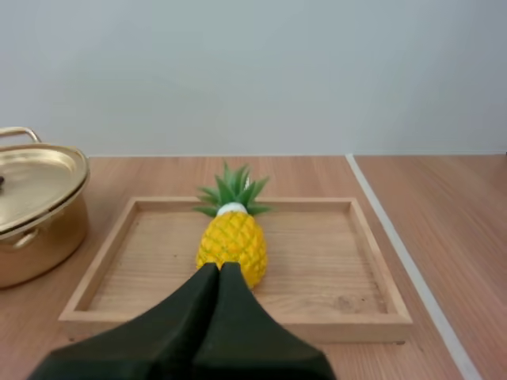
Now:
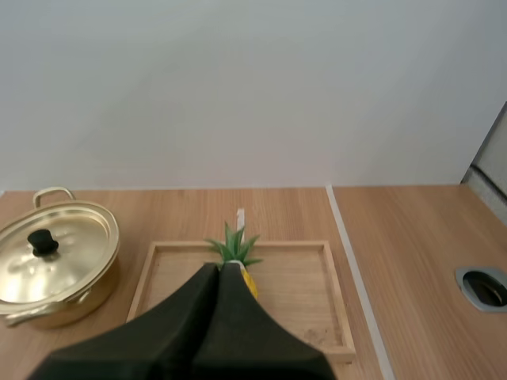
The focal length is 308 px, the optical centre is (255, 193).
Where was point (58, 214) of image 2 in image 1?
[16, 157]
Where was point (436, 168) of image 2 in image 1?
[478, 132]
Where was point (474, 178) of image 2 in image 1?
out of view
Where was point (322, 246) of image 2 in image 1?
[348, 203]
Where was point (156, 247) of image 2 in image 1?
[136, 203]
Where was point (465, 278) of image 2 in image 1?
out of view
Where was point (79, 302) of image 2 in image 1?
[18, 245]
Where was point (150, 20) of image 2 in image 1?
out of view
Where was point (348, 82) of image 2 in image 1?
[373, 12]
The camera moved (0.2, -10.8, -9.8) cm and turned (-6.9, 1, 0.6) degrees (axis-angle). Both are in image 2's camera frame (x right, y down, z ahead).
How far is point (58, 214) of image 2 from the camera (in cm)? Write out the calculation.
In image 1: (16, 157)
Lens distortion: small
Without the rotation = (16, 157) rotated by (6.9, -1, -0.6) degrees = (1, 121)
Disparity in y = 121 − 214 = -93 px
Pixels from centre = 121 − 193 = -72 px
Depth = (focal length × move down − pixels from centre × move ahead) ÷ disparity = (308 × (-10.8) − (-72) × (-9.8)) ÷ (-93) = (-3326.4 − 705.6) ÷ (-93) = -4032 ÷ (-93) = 43.4 cm
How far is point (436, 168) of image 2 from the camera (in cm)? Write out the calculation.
In image 1: (478, 132)
Lens distortion: small
Without the rotation = (478, 132) rotated by (6.9, -1, -0.6) degrees = (476, 91)
Disparity in y = 91 − 168 = -77 px
Pixels from centre = 91 − 193 = -102 px
Depth = (focal length × move down − pixels from centre × move ahead) ÷ disparity = (308 × (-10.8) − (-102) × (-9.8)) ÷ (-77) = (-3326.4 − 999.6) ÷ (-77) = -4326 ÷ (-77) = 56.2 cm
